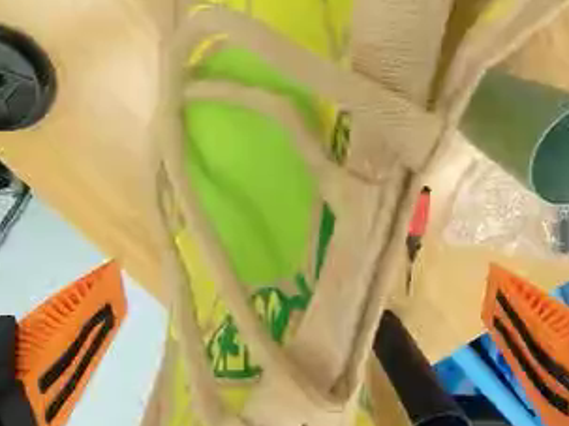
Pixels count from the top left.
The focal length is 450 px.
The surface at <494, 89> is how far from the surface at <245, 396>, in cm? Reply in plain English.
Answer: The distance of the surface at <245, 396> from the surface at <494, 89> is about 33.1 cm.
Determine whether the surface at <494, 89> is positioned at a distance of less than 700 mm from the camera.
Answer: Yes
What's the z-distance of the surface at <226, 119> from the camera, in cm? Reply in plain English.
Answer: Relative to the camera, the surface at <226, 119> sits at a depth of 34.2 cm.
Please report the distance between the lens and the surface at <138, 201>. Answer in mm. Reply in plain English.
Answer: The distance from the camera to the surface at <138, 201> is 473 mm.
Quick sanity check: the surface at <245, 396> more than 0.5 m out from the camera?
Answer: No
